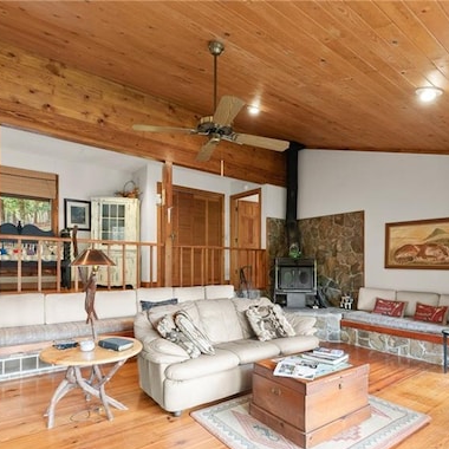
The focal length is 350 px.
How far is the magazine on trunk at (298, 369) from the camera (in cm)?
262.4
